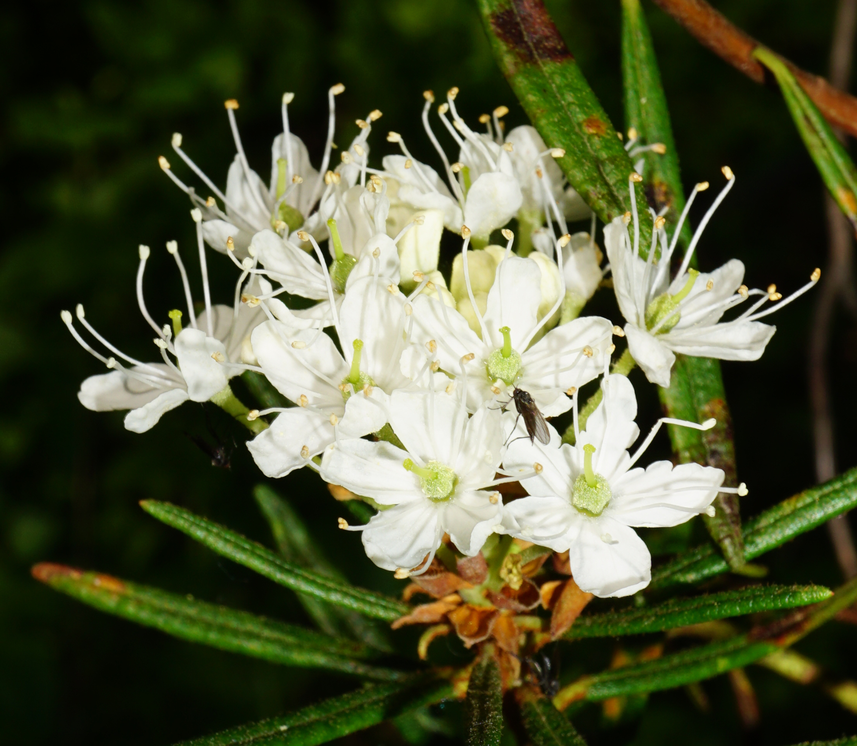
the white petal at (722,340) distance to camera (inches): 3.5
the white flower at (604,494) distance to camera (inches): 3.3
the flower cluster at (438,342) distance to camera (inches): 3.3
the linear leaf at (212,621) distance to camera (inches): 3.6
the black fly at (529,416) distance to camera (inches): 3.2
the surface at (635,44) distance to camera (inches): 3.8
